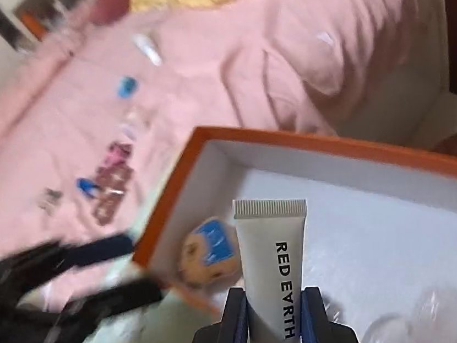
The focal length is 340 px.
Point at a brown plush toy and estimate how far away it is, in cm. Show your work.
Pixel: (210, 252)
Opposite edges: (199, 225), (214, 281)
Size in the image = √((214 - 199)² + (281 - 225)²) = 58 px
True size ≈ 4.7 cm
Distance from the camera = focal length × true size / size in the image = 340 × 4.7 / 58 = 27.6 cm
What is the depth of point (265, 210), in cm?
10.7
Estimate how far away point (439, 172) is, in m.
0.19
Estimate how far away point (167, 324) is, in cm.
28.2
